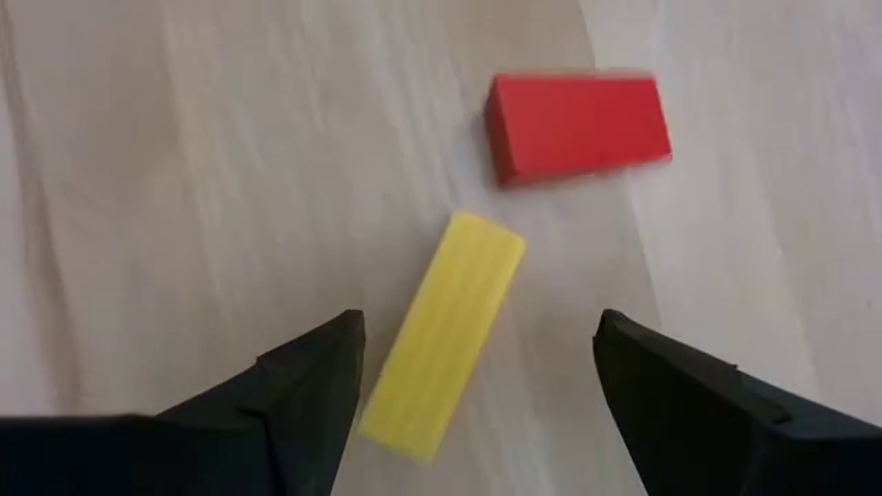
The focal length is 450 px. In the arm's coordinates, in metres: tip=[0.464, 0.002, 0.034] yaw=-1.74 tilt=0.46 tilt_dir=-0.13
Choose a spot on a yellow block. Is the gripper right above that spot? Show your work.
Yellow block: pixel (444, 331)
Spot straight below the gripper: (482, 320)
Error right in the picture ≈ -0.011 m
Error up in the picture ≈ -0.003 m
Picture right, in the arm's axes = (cos(yaw), sin(yaw)) = (cos(-1.74), sin(-1.74)) = (-0.168, -0.986)
Picture up, in the arm's axes = (-sin(yaw), cos(yaw)) = (0.986, -0.168)
Move = error right · picture right + error up · picture up = -0.011 · (-0.168, -0.986) + (-0.003) · (0.986, -0.168) = (-0.001, 0.011) m
Goal = tip + move = (0.464, 0.002) + (-0.001, 0.011) = (0.463, 0.013) m
Length of the move = √((-0.001)² + 0.011²) = 0.011 m
Lined up (within 0.02 m)? 0.011 < 0.02, so yes
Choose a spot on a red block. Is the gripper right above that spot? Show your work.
Red block: pixel (579, 126)
Spot straight below the gripper: (482, 320)
Error right in the picture ≈ 0.029 m
Error up in the picture ≈ 0.058 m
Picture right, in the arm's axes = (cos(yaw), sin(yaw)) = (cos(-1.74), sin(-1.74)) = (-0.168, -0.986)
Picture up, in the arm's axes = (-sin(yaw), cos(yaw)) = (0.986, -0.168)
Move = error right · picture right + error up · picture up = 0.029 · (-0.168, -0.986) + 0.058 · (0.986, -0.168) = (0.052, -0.038) m
Goal = tip + move = (0.464, 0.002) + (0.052, -0.038) = (0.516, -0.036) m
Length of the move = √(0.052² + (-0.038)²) = 0.064 m
Lined up (within 0.02 m)? 0.064 ≥ 0.02, so no
